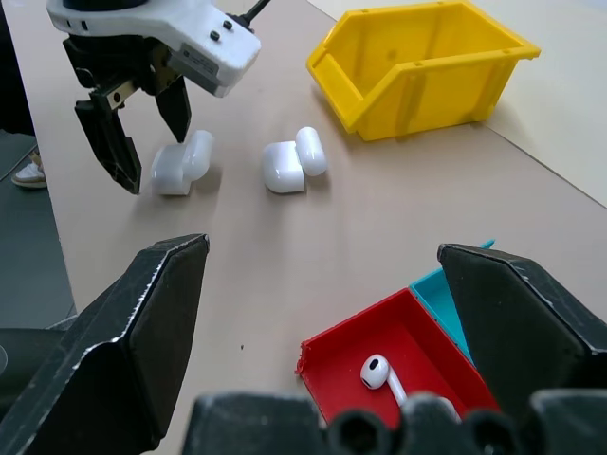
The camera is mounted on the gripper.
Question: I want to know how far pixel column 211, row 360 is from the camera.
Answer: Pixel column 211, row 360 sits about 8.2 in away.

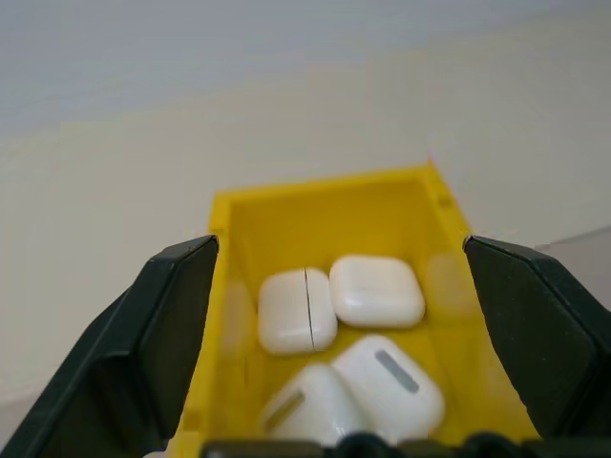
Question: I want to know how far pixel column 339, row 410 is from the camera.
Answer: Pixel column 339, row 410 sits about 5.8 in away.

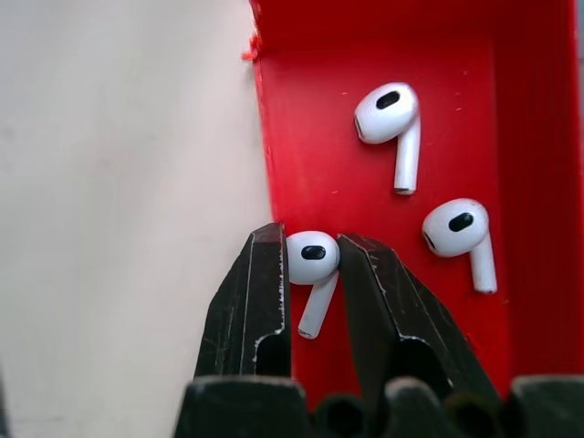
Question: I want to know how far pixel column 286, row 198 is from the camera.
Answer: Pixel column 286, row 198 sits about 4.2 in away.

